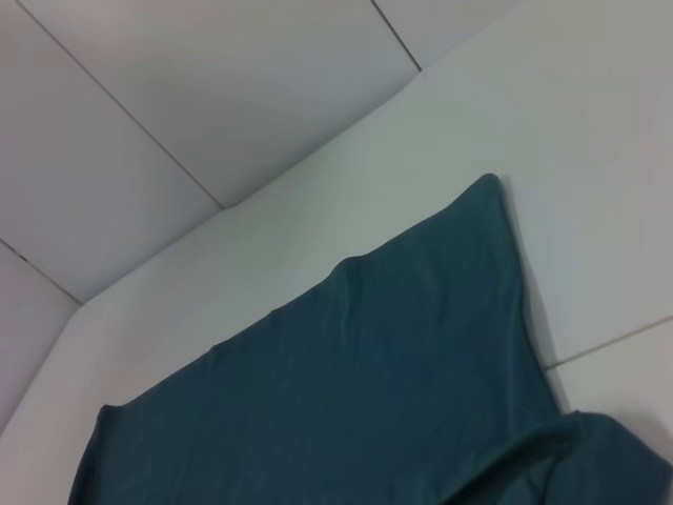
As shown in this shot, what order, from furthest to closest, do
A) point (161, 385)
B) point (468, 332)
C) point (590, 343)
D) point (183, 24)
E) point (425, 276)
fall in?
1. point (183, 24)
2. point (161, 385)
3. point (425, 276)
4. point (468, 332)
5. point (590, 343)

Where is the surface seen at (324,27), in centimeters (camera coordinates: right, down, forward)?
(-2.4, -29.6, 83.7)

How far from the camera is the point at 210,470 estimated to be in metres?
0.538

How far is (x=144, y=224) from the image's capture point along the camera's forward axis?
1071 millimetres

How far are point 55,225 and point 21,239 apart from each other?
7.7cm

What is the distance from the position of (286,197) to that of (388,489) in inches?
21.85

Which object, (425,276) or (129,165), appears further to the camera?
(129,165)

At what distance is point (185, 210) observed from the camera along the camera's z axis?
1.042m

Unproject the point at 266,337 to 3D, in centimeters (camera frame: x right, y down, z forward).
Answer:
(-7.6, 8.3, 63.8)

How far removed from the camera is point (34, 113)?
96.2 centimetres

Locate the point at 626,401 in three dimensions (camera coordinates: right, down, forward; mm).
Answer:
(145, 75, 330)

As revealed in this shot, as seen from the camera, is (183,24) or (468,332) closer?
(468,332)

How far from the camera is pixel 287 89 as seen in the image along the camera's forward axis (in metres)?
0.894

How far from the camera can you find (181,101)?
92.4 cm

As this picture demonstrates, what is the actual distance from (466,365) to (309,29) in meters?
0.571

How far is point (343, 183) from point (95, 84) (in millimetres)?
411

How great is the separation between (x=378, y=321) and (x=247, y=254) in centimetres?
35.0

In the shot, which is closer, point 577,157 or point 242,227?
point 577,157

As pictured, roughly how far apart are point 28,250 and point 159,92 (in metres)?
0.425

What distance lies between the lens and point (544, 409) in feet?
1.176

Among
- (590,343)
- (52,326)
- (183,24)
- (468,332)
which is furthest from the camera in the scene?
(52,326)

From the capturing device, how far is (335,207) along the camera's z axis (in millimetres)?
751

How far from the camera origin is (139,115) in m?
0.945
